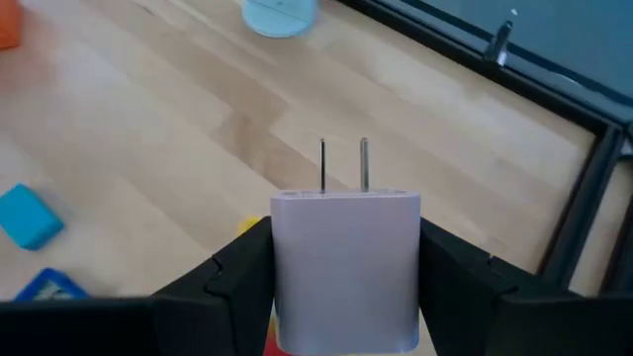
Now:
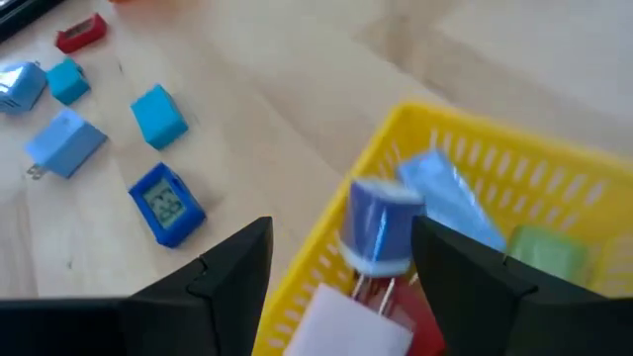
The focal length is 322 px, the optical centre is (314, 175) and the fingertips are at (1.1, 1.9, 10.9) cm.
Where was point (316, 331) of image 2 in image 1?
out of view
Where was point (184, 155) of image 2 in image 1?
[63, 252]
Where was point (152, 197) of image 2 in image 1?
[43, 299]
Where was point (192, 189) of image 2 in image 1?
[85, 286]
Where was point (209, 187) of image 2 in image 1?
[99, 281]
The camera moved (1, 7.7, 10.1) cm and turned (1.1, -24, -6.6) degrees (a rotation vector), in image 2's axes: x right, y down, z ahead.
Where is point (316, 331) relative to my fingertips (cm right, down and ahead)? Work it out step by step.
Match in image 1: out of view, so can't triangulate
Estimated depth ≈ 12.8 cm
Right of the camera = (x - centre x) × depth / focal length = (316 - 314) × 12.8 / 322 = 0.1 cm
Down from the camera = (y - centre y) × depth / focal length = (331 - 175) × 12.8 / 322 = 6.2 cm
From the fingertips = (right, down, depth) - fingertips = (0.1, 6.2, 12.8) - (1.1, 1.9, 10.9) = (-1.0, 4.3, 1.9) cm
Between the fingers? no
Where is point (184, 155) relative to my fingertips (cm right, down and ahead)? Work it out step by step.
Match in image 1: (63, 252)
Lens distortion: small
Without the rotation = (63, 252) rotated by (-1.1, 24, 6.6) degrees = (228, 226)
Parallax in y = 226 - 155 = 71 px
Pixels from centre = 226 - 175 = 51 px
Depth = (focal length × move down - pixels from centre × move ahead) / parallax = (322 × 7.7 - 51 × 10.1) / 71 = (2479.4 - 515.1) / 71 = 1964.3 / 71 = 27.7 cm
Right of the camera = (x - centre x) × depth / focal length = (184 - 314) × 27.7 / 322 = -11.2 cm
Down from the camera = (y - centre y) × depth / focal length = (155 - 175) × 27.7 / 322 = -1.7 cm
From the fingertips = (right, down, depth) - fingertips = (-11.2, -1.7, 27.7) - (1.1, 1.9, 10.9) = (-12.3, -3.6, 16.8) cm
Between the fingers? no
